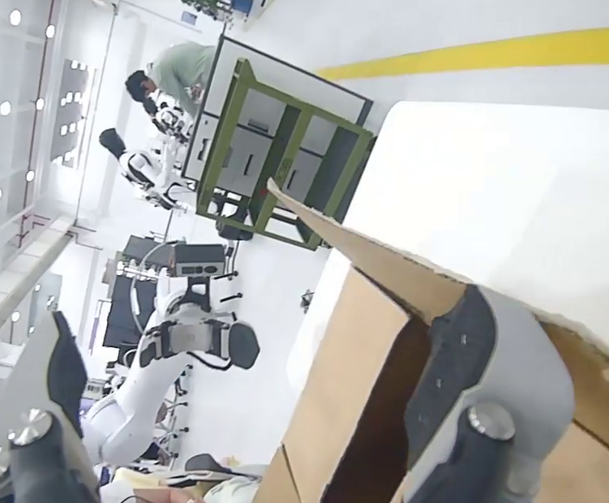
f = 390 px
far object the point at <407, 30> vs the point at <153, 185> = the point at <153, 185>
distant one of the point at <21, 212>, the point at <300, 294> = the point at <21, 212>
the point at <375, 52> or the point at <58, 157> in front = the point at <375, 52>
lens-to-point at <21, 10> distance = 5.32 m
